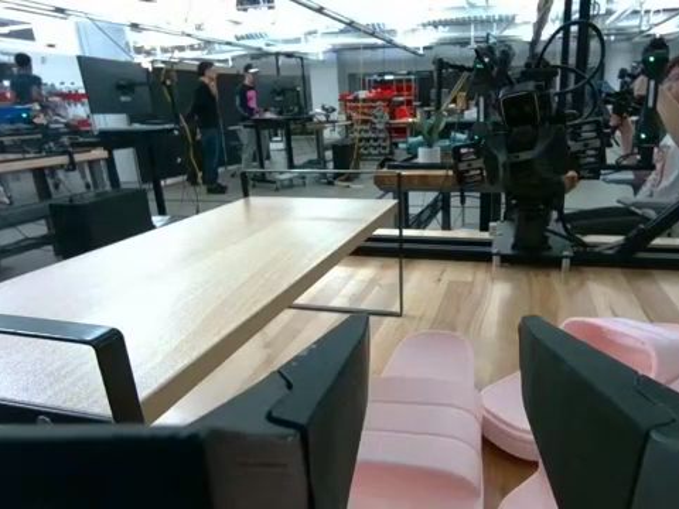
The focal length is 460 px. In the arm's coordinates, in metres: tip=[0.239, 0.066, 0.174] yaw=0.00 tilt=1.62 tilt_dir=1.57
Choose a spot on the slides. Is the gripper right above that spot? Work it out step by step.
Slides: at (420, 410)
Where the gripper would land: below the image
Error right in the image ≈ -0.008 m
Error up in the image ≈ 0.170 m
Image right, in the arm's axes = (cos(yaw), sin(yaw)) = (cos(0.00), sin(0.00)) = (1.000, 0.000)
Image up, in the arm's axes = (-sin(yaw), cos(yaw)) = (0.000, 1.000)
Move = error right × image right + error up × image up = -0.008 × (1.000, 0.000) + 0.170 × (0.000, 1.000) = (-0.008, 0.170) m
Target = tip + move = (0.239, 0.066) + (-0.008, 0.170) = (0.231, 0.236) m
Length of the move = √((-0.008)² + 0.170²) = 0.170 m
Lined up (within 0.02 m)? 0.170 ≥ 0.02, so no
